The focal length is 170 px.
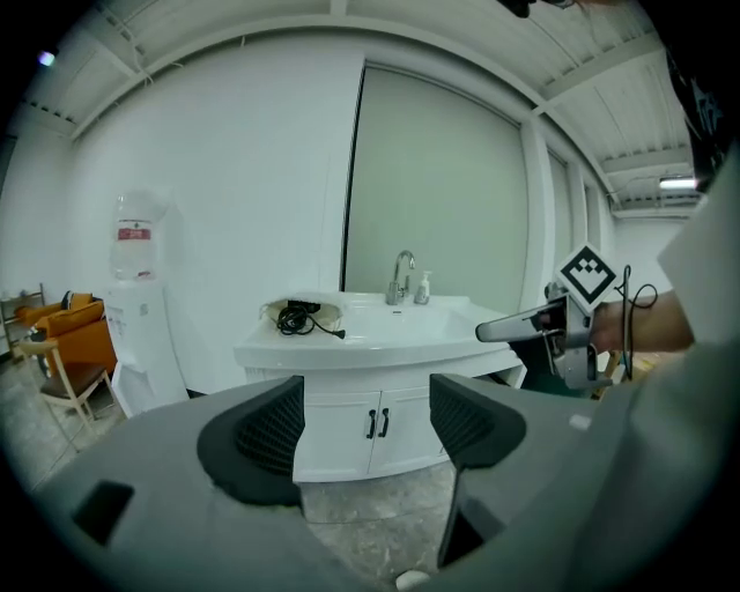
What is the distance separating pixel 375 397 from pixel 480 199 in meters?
1.425

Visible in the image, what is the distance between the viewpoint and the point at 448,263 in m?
1.094

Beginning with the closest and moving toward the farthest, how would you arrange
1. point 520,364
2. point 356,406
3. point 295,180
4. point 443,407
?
point 443,407
point 356,406
point 520,364
point 295,180

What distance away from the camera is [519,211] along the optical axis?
1.181 m

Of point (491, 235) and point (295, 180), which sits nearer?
point (295, 180)

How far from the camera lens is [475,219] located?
1092mm

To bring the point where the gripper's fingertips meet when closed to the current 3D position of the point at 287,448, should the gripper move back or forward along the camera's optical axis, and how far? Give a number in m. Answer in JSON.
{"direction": "back", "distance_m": 0.048}

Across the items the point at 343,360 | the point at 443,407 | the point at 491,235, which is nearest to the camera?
the point at 443,407

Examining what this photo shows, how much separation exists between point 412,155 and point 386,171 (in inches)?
9.07

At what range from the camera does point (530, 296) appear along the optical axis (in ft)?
4.049

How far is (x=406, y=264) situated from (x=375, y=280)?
21.6cm

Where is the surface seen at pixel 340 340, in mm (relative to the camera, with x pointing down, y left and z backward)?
(134, 86, -484)

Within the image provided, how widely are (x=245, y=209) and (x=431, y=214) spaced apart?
3.445 ft

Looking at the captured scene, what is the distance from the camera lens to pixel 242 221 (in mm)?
695

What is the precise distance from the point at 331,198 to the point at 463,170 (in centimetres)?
99.4

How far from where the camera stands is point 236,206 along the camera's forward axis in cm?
67.6

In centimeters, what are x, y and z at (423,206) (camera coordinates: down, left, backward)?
(-55.0, -33.2, -100.4)

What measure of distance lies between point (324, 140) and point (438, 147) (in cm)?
79.5

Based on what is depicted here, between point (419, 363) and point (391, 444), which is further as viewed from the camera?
point (391, 444)

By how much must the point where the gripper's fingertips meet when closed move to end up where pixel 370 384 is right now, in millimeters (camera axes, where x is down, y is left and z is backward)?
(175, 8, -299)

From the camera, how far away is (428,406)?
0.467 meters

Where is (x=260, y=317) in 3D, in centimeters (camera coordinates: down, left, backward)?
(7.1, 33.1, -47.3)

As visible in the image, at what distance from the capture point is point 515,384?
0.552 meters

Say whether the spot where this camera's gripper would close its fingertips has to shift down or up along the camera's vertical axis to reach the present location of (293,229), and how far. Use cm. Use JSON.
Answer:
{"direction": "up", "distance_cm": 35.4}

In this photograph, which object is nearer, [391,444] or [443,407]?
[443,407]

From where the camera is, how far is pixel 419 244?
1.032 meters

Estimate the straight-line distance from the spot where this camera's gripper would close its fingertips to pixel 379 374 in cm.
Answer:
32.9
